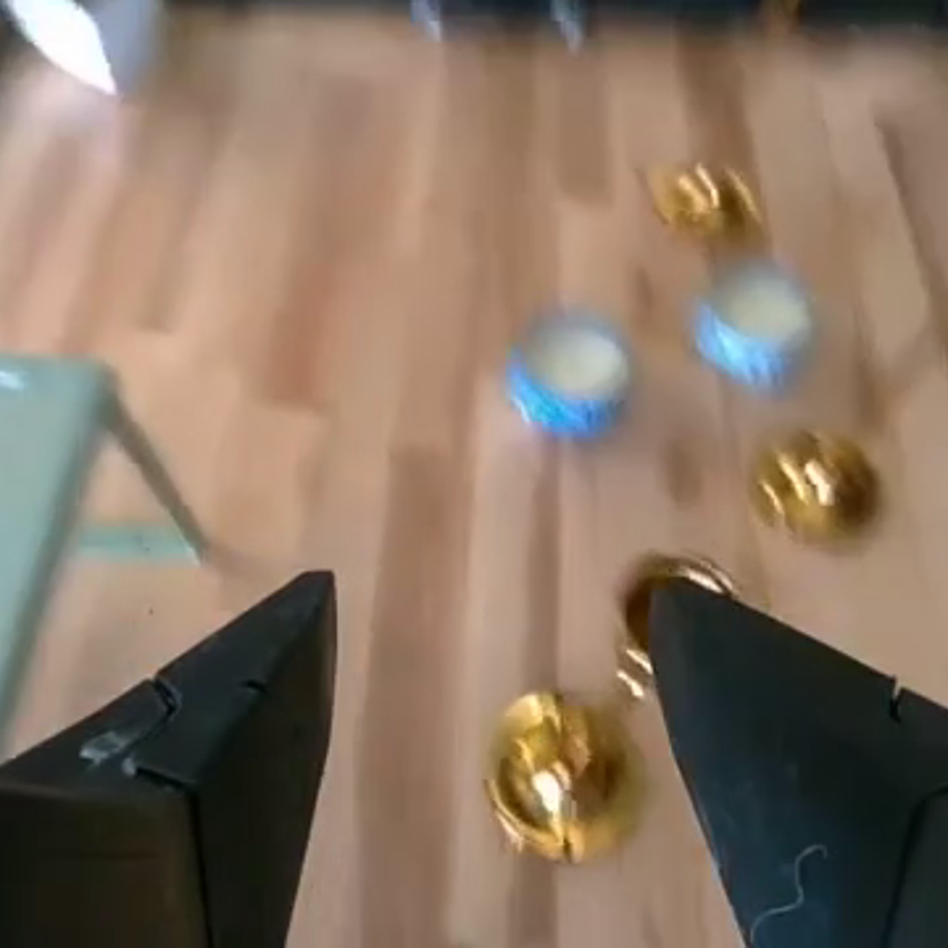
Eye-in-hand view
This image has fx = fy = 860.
Prompt: Sideways move to line up with the blue patterned candle tin at (570, 364), please.
Response: Right by 6.6 cm

Prompt: For this image, determine the depth of the blue patterned candle tin at (570, 364).
Response: Approx. 44.5 cm

